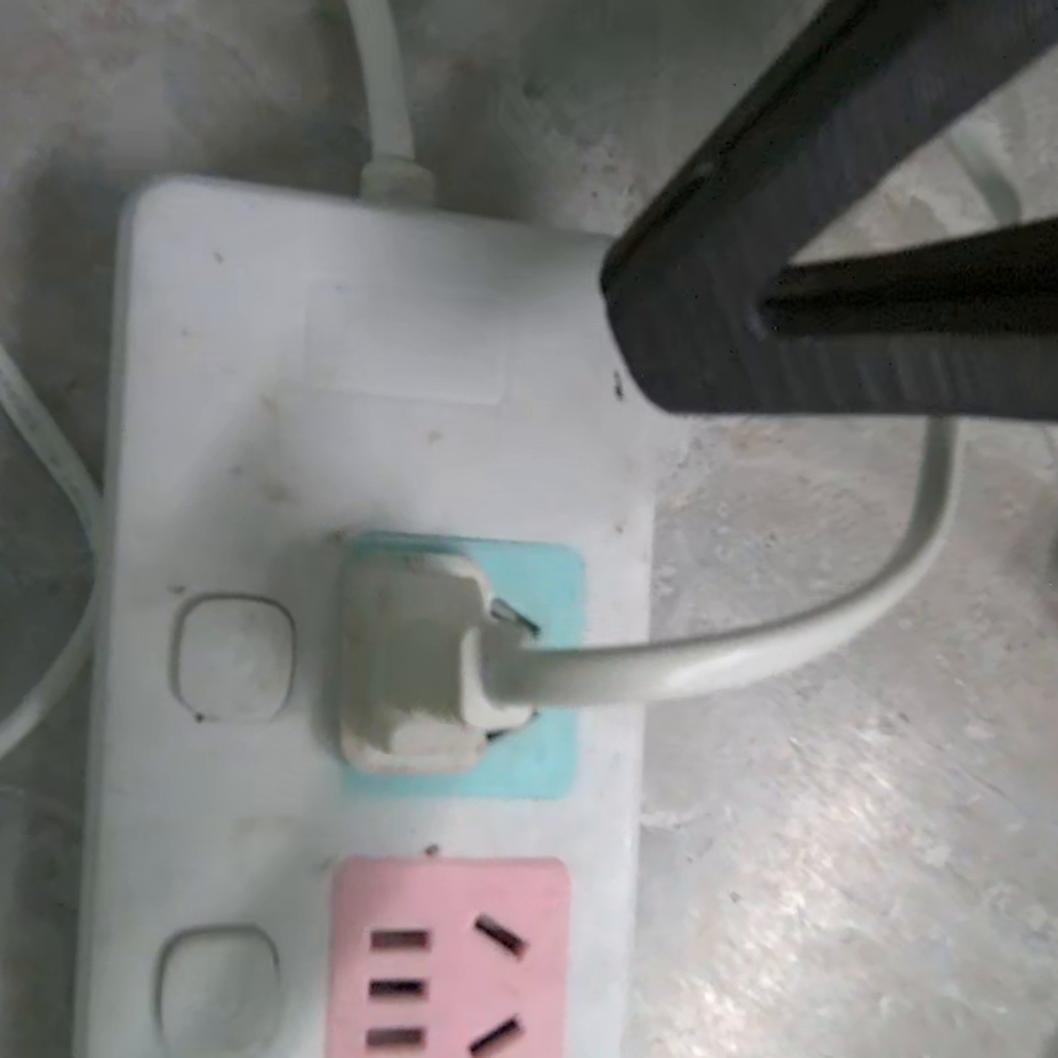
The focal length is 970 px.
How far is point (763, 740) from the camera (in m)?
0.178
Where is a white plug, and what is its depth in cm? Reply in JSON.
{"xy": [422, 619], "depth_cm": 12.1}
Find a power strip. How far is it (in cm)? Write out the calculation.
Location: (356, 950)
Endpoints: (90, 803), (635, 831)
Size in pixels = √((635 − 90)² + (831 − 803)²) = 546 px
Actual size ≈ 7.5 cm
Distance = focal length × actual size / size in pixels = 970 × 7.5 / 546 = 13.3 cm
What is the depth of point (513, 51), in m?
0.168
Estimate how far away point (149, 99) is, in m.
0.155
